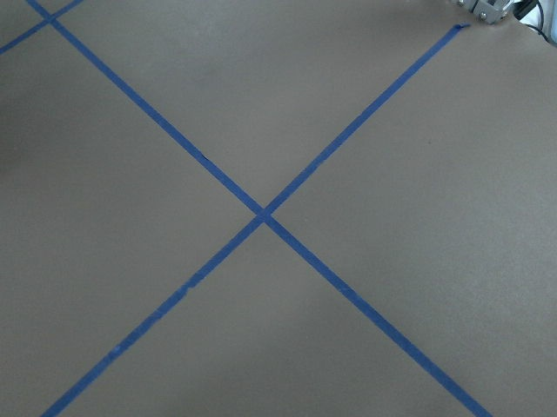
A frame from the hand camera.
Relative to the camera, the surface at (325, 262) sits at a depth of 39.2 centimeters.
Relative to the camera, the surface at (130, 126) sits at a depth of 45.8 centimeters.
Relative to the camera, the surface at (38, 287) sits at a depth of 38.9 centimeters.
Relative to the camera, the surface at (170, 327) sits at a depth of 37.2 centimeters.
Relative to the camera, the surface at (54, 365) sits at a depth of 36.1 centimeters.
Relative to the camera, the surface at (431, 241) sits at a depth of 39.8 centimeters.
